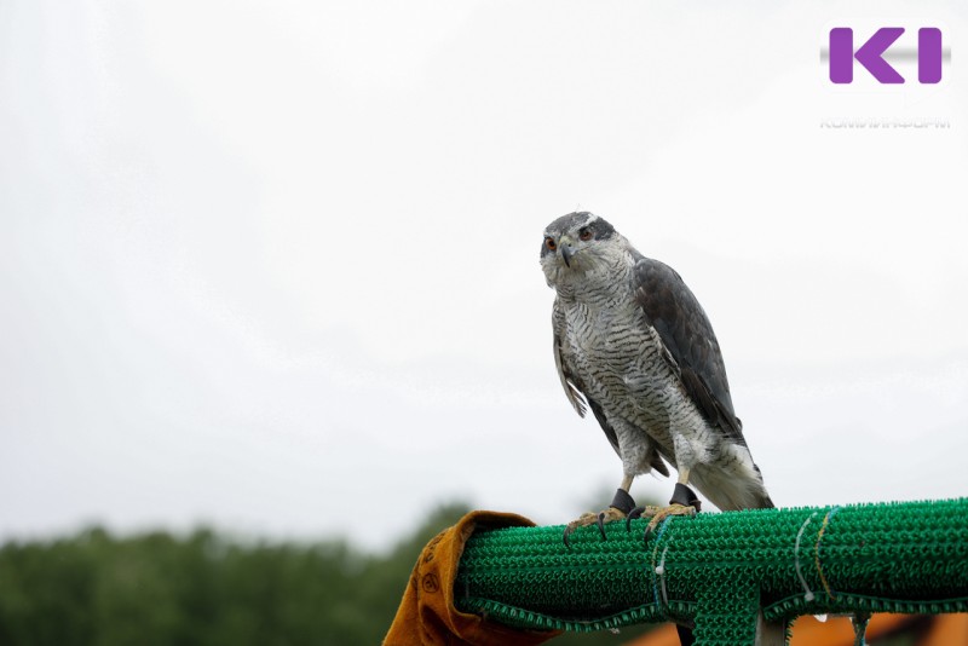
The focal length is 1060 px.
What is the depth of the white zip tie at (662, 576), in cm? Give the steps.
Edges: (663, 549), (663, 605)
Physical size: about 13.5 cm
Apparent size = 605 - 549 = 56 px
Depth = focal length * physical size / apparent size = 1060 * 13.5 / 56 = 255.5 cm
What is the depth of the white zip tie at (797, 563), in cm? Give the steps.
Edges: (804, 521), (806, 602)
Physical size: about 17.0 cm
Apparent size = sqrt((806 - 804)^2 + (602 - 521)^2) = 81 px
Depth = focal length * physical size / apparent size = 1060 * 17.0 / 81 = 222.5 cm
